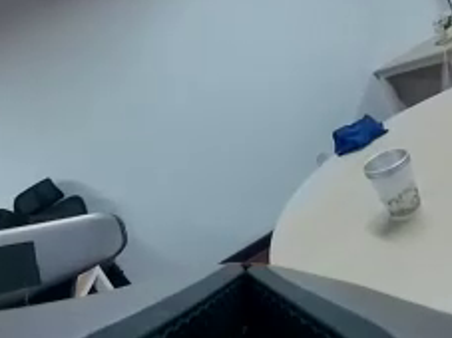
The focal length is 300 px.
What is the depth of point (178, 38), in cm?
193.8
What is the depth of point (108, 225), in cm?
13.7
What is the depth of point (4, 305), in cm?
9.2
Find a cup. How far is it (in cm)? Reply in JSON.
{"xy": [391, 185], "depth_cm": 40.3}
